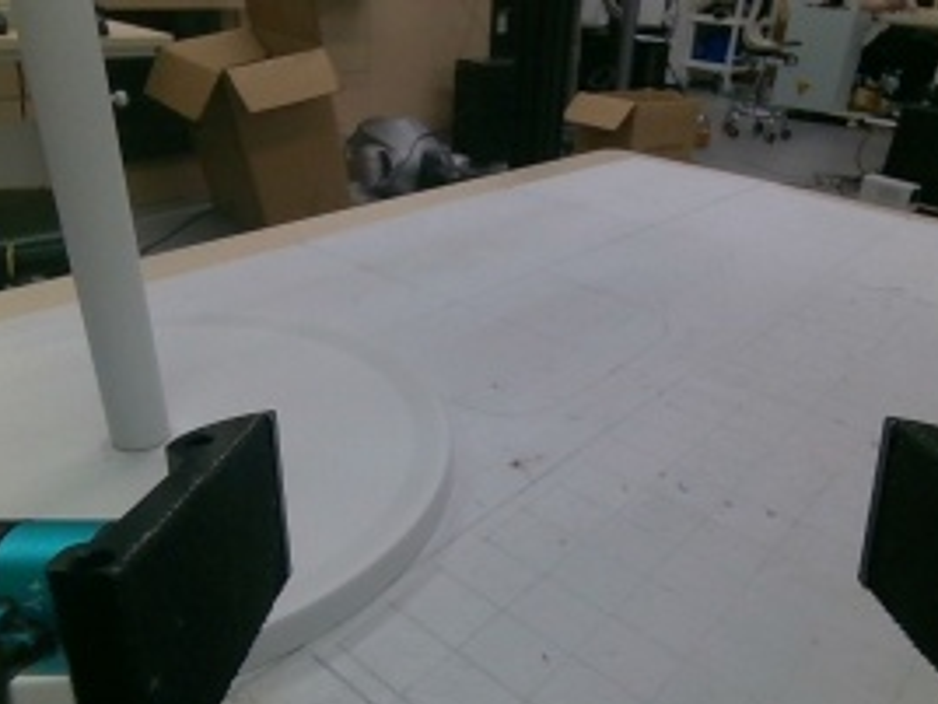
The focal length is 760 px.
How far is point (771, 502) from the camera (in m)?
0.266
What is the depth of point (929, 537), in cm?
8.7
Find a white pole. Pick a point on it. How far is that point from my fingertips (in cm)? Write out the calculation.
Where the fingertips would meet: pixel (565, 470), depth ≈ 11.4 cm
White pole: pixel (127, 376), depth ≈ 23.9 cm
Forward = object depth - fingertip depth = 23.9 - 11.4 = 12.5 cm
Right of the fingertips ≈ -12.7 cm
Down from the fingertips ≈ -2.1 cm
Total distance = sqrt(forward^2 + right^2 + down^2) = sqrt(12.5^2 + (-12.7)^2 + (-2.1)^2) = 17.9 cm
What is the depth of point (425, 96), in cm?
307.9
